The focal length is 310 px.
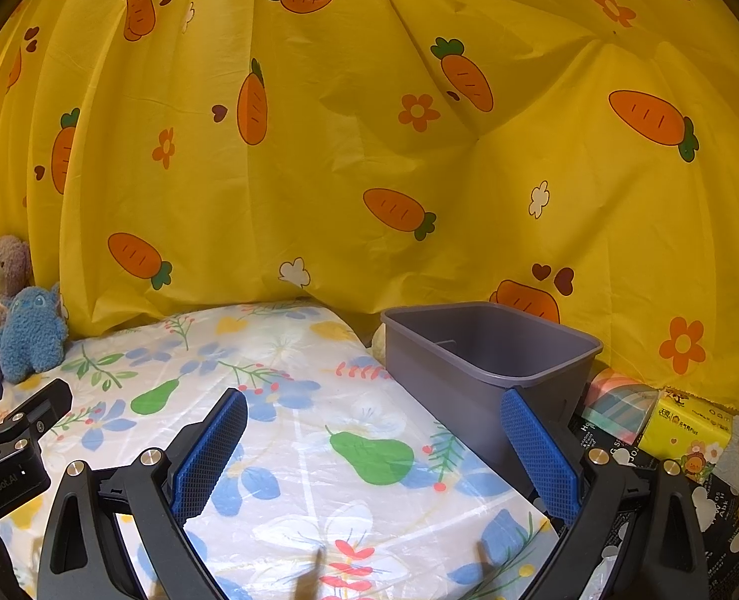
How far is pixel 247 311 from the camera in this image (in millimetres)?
552

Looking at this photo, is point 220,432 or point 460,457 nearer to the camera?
point 220,432

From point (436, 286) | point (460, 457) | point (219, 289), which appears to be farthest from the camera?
point (436, 286)

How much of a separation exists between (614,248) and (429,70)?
1.547 ft

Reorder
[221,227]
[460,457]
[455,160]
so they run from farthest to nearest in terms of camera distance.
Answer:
[455,160] > [221,227] > [460,457]

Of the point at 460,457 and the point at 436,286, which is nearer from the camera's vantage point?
the point at 460,457

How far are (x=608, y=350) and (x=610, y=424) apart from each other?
13.2 cm

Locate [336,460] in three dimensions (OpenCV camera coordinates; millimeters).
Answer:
(-30, 144, 250)

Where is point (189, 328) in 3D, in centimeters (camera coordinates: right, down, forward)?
(-32.9, 5.1, 49.4)

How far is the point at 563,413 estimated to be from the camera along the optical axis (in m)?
0.30

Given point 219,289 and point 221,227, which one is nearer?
point 221,227

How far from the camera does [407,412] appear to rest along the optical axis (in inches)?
12.33

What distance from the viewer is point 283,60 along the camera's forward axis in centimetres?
45.3

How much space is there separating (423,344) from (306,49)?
597 mm

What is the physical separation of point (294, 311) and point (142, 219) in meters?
0.38

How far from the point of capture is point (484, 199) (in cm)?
60.4

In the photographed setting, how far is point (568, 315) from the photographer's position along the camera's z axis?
473 mm

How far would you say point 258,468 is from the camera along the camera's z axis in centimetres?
23.5

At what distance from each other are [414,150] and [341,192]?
7.02 inches

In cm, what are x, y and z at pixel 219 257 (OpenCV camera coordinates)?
(-27.3, -7.9, 51.5)

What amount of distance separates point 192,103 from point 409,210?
1.585ft

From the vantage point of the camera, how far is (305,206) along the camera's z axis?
0.55m

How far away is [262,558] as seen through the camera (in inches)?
5.83
